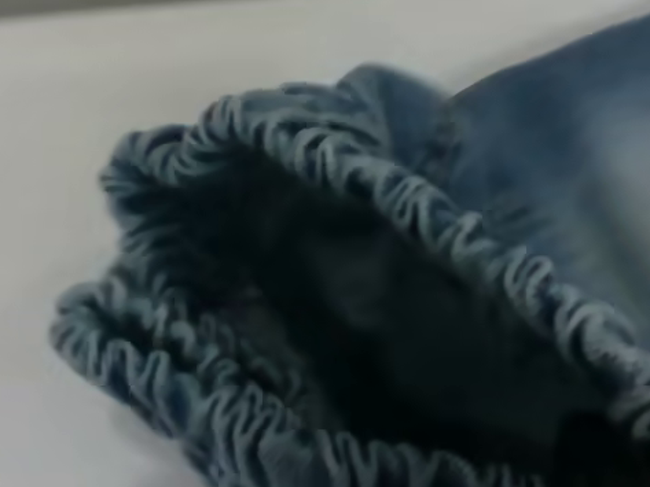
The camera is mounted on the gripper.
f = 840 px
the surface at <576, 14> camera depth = 36 cm
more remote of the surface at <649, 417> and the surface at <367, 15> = The surface at <367, 15>
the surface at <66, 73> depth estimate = 33 cm
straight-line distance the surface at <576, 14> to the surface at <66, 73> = 21 cm
